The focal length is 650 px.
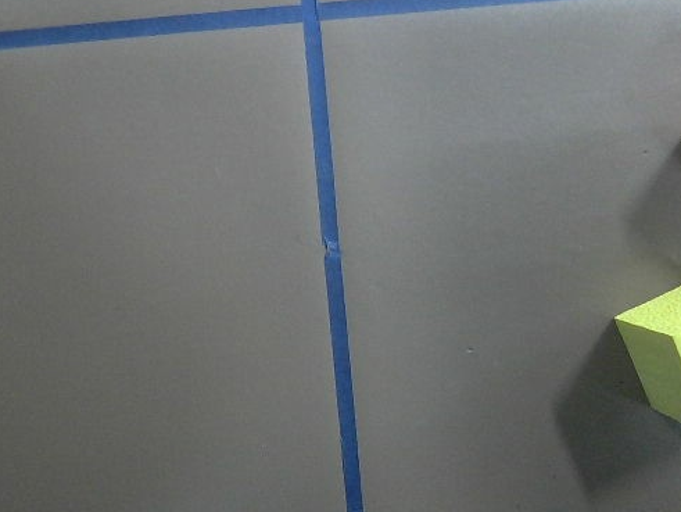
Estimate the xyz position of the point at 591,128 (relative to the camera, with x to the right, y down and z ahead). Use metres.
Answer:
(0.146, -0.074, 0.387)

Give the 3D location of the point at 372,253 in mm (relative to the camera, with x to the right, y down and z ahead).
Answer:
(19, -2, 379)

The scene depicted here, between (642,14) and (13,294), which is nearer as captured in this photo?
(13,294)

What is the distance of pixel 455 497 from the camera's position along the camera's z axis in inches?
15.42

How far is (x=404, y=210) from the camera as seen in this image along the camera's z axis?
0.380 metres

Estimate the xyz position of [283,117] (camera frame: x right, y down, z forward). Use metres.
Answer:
(-0.033, -0.079, 0.370)

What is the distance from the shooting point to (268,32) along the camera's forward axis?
1.204ft

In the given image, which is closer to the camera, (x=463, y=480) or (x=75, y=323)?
(x=75, y=323)

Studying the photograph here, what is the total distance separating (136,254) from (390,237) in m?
0.148

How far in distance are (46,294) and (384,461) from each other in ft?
0.728

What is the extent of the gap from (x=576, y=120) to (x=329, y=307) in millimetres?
180

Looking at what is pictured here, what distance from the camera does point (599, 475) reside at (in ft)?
1.309

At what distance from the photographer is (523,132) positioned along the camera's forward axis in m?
0.383

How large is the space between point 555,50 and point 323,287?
0.627 feet

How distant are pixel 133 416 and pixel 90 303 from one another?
0.071 meters

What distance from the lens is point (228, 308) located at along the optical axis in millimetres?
373

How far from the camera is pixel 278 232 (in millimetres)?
373

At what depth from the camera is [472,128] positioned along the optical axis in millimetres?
381

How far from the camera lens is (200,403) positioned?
37.4 cm

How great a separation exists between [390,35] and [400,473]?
257mm
